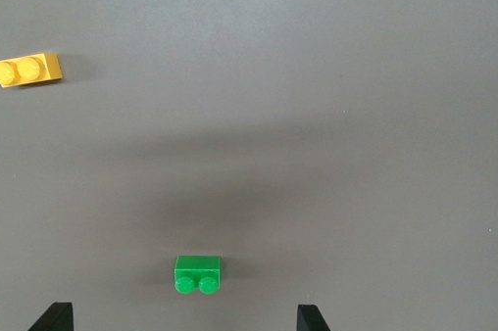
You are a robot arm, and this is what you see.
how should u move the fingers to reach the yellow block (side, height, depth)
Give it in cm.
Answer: left by 21 cm, up by 15 cm and forward by 30 cm
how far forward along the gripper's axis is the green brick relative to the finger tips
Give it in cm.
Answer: approximately 34 cm
